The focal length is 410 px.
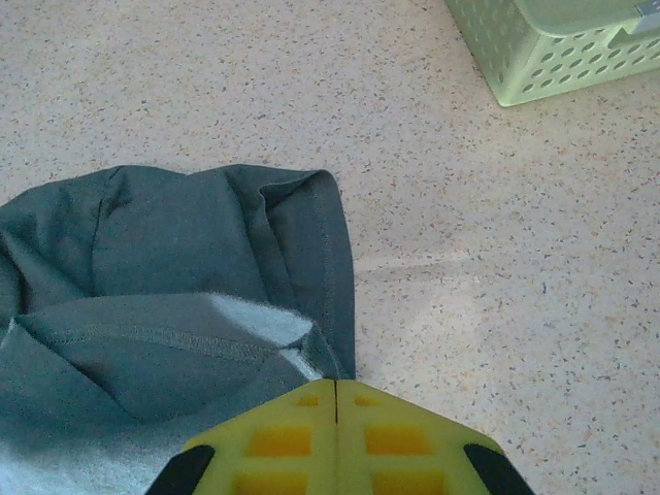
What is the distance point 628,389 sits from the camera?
0.817 ft

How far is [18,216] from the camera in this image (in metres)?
0.283

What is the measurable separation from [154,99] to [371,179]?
206 mm

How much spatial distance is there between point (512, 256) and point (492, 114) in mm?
120

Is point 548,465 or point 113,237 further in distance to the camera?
point 113,237

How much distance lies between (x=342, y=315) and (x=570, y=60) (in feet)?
0.780

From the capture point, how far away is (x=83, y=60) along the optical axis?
1.221 feet

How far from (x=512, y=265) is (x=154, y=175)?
271 mm

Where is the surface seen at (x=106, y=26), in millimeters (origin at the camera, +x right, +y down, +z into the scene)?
(-217, -217, 385)

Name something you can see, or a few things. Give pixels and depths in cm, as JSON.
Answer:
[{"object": "t-shirt", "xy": [175, 258], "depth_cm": 26.6}]

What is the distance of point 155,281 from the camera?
0.859ft

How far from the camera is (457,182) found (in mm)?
305

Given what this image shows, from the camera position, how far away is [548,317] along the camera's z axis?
0.875 ft

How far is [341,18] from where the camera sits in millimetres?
368

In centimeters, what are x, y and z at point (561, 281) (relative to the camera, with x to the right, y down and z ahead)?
(15.7, 2.0, 27.4)

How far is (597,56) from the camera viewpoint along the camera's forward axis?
0.282 meters

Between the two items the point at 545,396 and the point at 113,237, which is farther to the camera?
the point at 113,237

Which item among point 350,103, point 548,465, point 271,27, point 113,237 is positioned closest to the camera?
point 548,465
